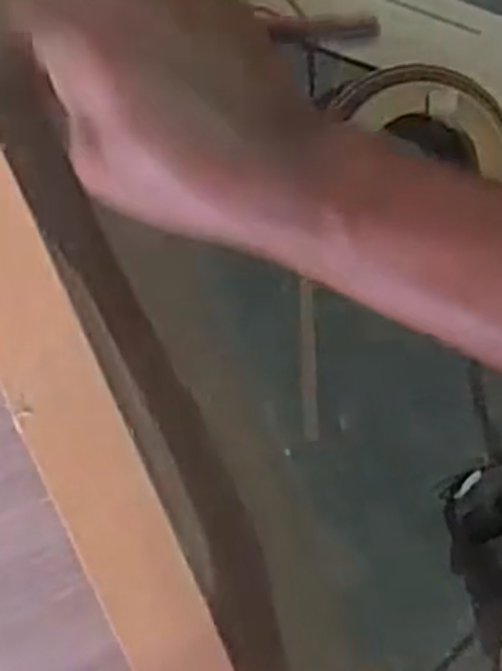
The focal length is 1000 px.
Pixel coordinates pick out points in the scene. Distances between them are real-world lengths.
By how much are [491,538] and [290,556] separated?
194 millimetres

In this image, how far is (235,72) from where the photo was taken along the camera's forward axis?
0.344 m

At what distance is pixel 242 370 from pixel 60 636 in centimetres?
47.8

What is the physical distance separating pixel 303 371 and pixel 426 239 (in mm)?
641

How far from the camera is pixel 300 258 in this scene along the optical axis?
339mm

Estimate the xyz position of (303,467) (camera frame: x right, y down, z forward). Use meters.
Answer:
(0.052, 0.127, 0.971)

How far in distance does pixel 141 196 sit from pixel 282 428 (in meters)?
0.631

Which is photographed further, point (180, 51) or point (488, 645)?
point (488, 645)

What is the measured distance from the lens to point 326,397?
966 mm

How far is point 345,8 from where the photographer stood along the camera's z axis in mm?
875

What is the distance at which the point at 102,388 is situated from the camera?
39.0 cm

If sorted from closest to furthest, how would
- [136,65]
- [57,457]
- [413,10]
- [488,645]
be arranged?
[136,65]
[57,457]
[413,10]
[488,645]

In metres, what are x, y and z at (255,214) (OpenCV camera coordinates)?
(0.002, -0.041, 0.337)

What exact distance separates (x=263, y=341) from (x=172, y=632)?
1.807 ft

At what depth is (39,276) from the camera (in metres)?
0.381

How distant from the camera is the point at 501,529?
0.937 metres

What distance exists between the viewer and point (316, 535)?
3.230ft

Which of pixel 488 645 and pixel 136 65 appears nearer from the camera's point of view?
pixel 136 65

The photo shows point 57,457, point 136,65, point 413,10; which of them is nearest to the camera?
point 136,65

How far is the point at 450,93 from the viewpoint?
2.843 feet

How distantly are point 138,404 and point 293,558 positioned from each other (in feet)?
1.974

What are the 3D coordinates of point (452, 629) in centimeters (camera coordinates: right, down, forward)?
(19.9, 28.8, 98.5)
